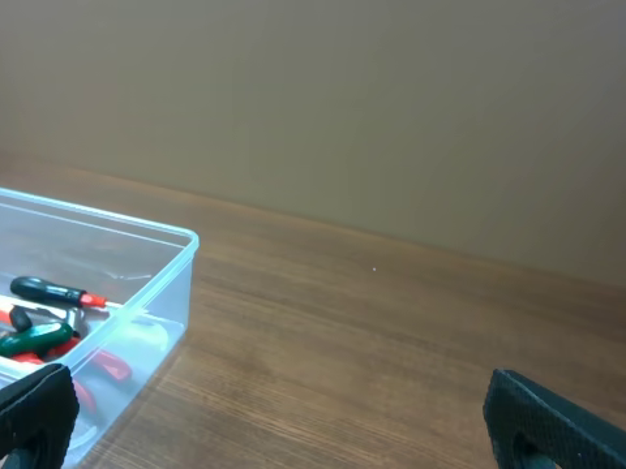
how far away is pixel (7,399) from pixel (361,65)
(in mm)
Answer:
561
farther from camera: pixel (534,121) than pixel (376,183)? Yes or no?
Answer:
No
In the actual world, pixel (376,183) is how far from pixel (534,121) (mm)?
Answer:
207
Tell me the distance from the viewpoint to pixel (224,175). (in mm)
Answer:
679
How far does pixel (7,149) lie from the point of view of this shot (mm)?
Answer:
789
